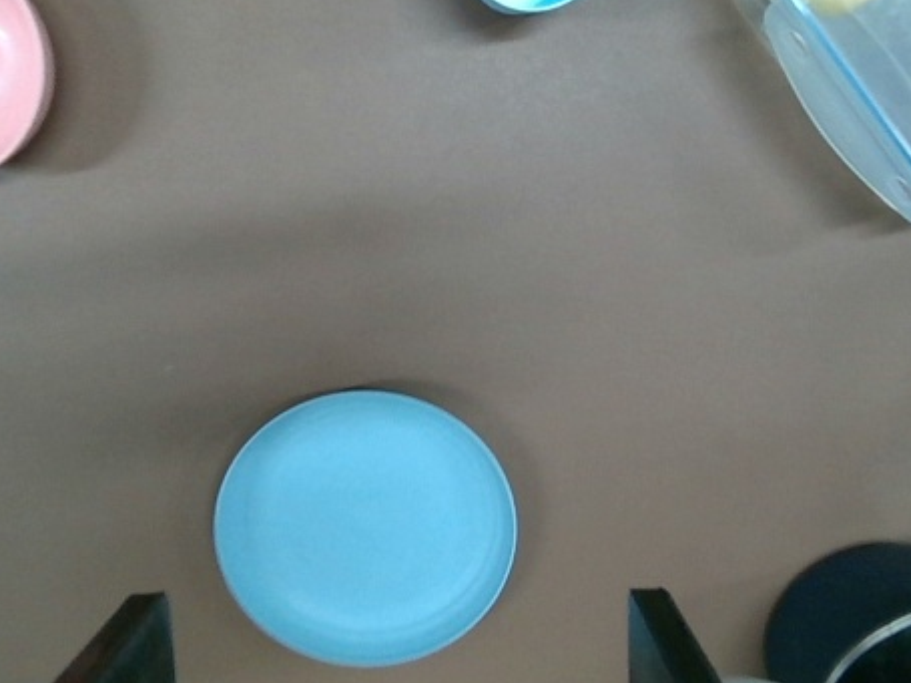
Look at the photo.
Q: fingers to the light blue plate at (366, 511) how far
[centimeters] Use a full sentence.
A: The straight-line distance between the gripper tips and the light blue plate at (366, 511) is 37.7 centimeters.
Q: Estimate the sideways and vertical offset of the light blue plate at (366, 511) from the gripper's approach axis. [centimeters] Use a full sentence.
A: It's 4.6 centimeters to the left and 11.4 centimeters down in the gripper's frame.
